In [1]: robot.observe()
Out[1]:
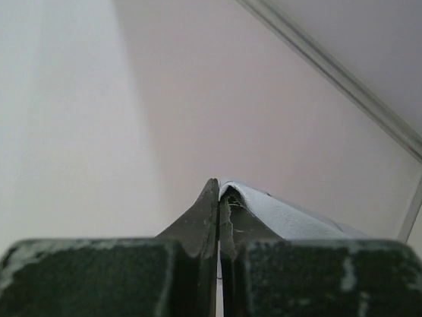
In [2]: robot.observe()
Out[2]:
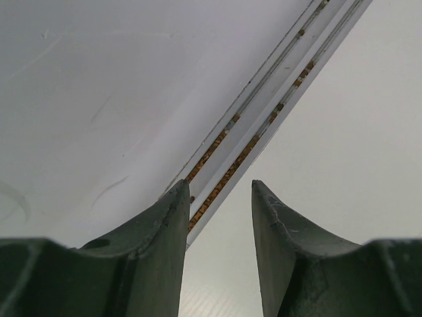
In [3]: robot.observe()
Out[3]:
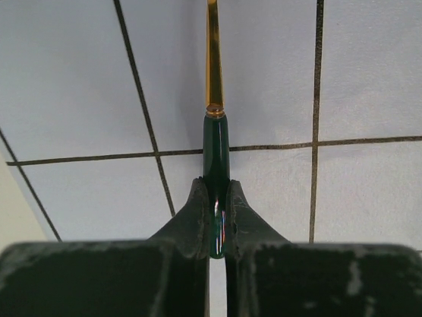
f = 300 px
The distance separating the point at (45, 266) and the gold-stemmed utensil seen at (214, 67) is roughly 10.2 cm.
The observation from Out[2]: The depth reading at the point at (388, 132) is 33.6 cm.
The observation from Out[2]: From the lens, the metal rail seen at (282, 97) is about 37.3 cm away.
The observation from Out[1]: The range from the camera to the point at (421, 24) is 41.6 cm.
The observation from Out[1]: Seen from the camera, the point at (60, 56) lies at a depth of 45.6 cm.
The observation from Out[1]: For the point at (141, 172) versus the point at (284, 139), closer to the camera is the point at (141, 172).
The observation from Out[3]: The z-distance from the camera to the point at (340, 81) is 13.0 cm.
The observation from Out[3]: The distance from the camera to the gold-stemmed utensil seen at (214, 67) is 12.0 cm.
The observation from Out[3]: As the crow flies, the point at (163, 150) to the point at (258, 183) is 5.5 cm.
